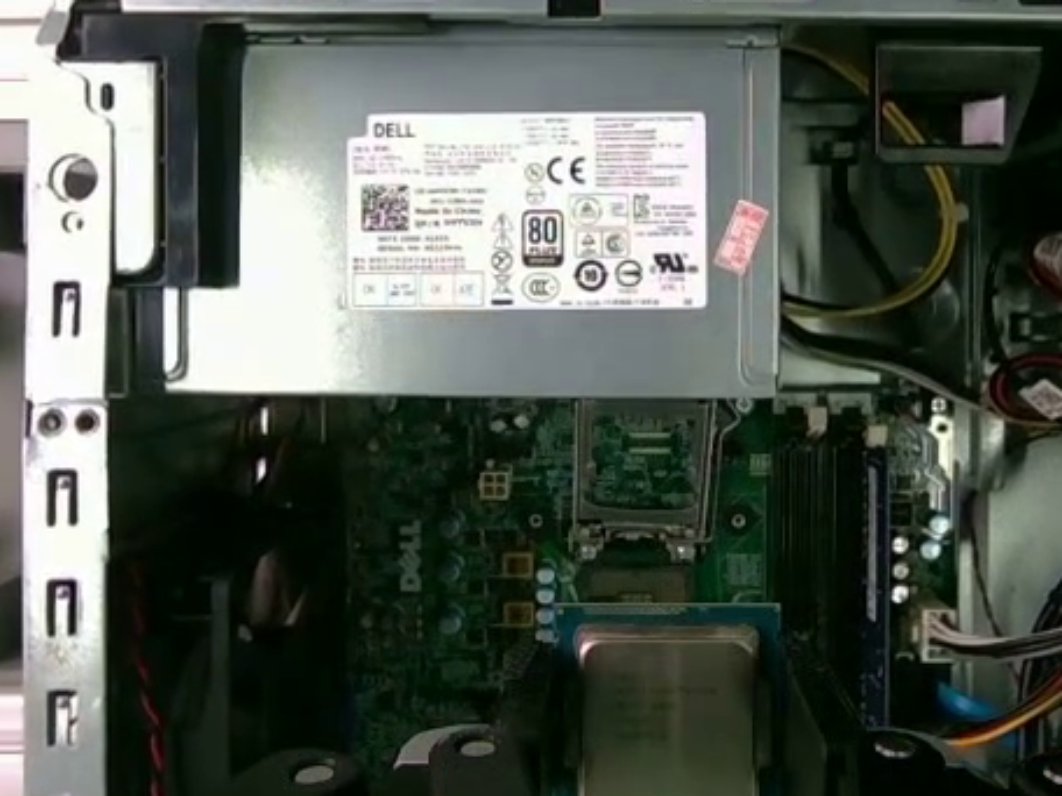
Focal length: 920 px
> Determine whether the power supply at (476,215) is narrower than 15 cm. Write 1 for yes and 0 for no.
1
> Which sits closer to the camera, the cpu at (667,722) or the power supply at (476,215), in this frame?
Going with the cpu.
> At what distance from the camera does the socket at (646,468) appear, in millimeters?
It's 341 mm away.
